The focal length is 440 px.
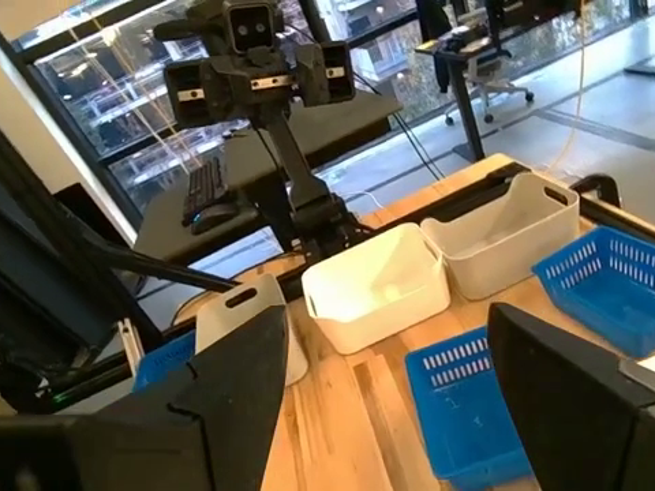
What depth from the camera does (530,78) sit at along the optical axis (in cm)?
364.8

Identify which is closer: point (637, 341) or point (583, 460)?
point (583, 460)

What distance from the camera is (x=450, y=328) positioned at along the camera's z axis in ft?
1.891

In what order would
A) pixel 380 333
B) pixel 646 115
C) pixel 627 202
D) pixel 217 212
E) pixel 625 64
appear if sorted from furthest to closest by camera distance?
pixel 625 64 > pixel 646 115 > pixel 627 202 > pixel 217 212 > pixel 380 333

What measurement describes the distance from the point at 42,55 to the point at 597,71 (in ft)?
13.682

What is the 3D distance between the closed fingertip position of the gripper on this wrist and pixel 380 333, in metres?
0.509

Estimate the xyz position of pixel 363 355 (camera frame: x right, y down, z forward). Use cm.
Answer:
(5.0, 15.0, 60.2)

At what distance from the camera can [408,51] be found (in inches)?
136.38

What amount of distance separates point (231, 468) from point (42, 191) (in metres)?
0.712

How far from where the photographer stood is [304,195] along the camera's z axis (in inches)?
28.77

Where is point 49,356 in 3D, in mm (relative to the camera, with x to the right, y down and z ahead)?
(-1736, 697, 2841)

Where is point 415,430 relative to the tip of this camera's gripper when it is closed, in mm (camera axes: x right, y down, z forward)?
(79, 182, 365)

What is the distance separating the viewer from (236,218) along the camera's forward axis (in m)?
1.066

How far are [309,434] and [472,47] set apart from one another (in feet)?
7.533

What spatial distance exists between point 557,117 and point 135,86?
311.2 cm

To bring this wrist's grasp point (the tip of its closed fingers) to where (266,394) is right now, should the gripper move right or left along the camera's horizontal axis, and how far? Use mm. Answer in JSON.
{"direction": "left", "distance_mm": 28}

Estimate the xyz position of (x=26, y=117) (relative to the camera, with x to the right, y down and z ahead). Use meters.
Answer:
(-2.021, -0.859, 3.055)

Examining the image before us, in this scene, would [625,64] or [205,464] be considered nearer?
[205,464]

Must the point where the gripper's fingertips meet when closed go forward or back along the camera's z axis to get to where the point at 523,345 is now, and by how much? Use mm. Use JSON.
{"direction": "back", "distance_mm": 23}

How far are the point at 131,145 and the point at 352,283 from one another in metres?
3.401

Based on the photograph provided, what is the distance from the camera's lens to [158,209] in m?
1.387

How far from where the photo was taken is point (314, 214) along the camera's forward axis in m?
0.735

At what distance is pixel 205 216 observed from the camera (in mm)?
1072

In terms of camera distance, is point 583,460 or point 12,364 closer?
point 583,460

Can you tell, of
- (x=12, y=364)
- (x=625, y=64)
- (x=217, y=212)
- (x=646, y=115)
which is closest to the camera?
(x=12, y=364)

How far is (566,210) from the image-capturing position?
0.545 metres

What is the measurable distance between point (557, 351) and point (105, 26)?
3858 millimetres
